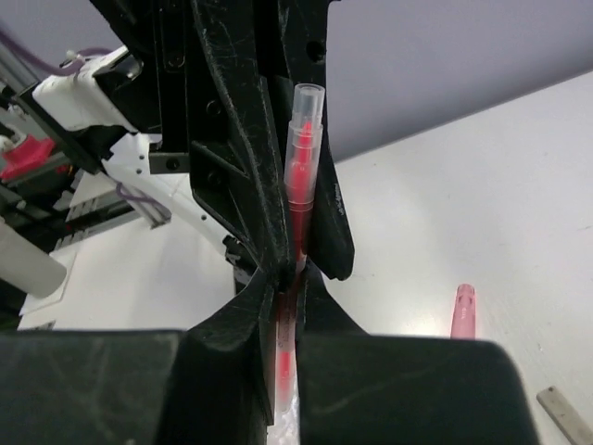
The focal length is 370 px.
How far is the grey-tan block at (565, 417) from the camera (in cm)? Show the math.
Physical size ≈ 2.3 cm
Edges: (557, 425), (575, 410)
Apparent size = √((575 − 557)² + (425 − 410)²) = 23 px
Distance = focal length × physical size ÷ apparent size = 370 × 2.3 ÷ 23 = 37.0 cm
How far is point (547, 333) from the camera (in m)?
0.413
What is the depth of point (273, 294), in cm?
10.5
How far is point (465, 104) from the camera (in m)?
0.731
